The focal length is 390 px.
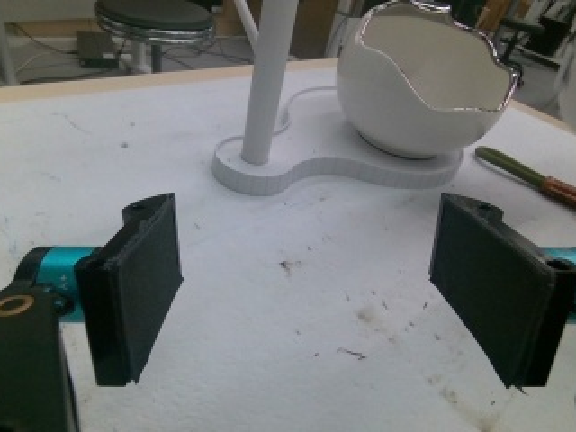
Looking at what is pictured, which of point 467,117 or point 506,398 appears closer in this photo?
point 506,398

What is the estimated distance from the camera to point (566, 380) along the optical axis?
0.661 feet

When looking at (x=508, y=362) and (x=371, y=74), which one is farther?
(x=371, y=74)

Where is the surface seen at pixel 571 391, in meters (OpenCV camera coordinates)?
(0.140, 0.087, 0.197)

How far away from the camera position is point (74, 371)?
0.150 metres

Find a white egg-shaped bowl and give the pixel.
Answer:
[422,99]

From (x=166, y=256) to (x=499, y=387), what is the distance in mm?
177

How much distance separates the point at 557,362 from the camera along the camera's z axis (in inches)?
8.26

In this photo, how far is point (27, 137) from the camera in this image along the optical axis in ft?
0.876

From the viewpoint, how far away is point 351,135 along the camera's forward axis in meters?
0.342

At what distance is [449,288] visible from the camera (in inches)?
4.17

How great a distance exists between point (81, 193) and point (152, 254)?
176 mm

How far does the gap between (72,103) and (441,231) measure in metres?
0.318

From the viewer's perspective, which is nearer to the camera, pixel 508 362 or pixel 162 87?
pixel 508 362

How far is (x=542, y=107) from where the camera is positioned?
9.371 ft

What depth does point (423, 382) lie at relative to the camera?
0.183 meters

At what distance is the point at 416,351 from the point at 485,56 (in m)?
0.255

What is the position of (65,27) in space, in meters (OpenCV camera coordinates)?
(-1.202, -1.018, 2.049)

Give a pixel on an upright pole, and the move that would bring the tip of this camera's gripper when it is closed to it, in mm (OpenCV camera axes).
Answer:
(274, 81), offset (-14, -91, 130)
